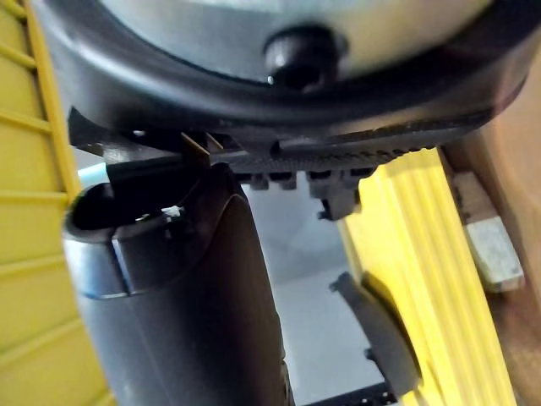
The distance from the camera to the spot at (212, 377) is 61 millimeters.
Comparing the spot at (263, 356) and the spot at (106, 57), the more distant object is the spot at (263, 356).
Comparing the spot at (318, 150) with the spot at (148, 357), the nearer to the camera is the spot at (148, 357).
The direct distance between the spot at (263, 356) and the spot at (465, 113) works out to 86 millimeters.
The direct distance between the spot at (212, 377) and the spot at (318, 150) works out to 68 millimeters.
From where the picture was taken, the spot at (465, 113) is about 66 millimeters away.
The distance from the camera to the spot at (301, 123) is 63 millimeters.
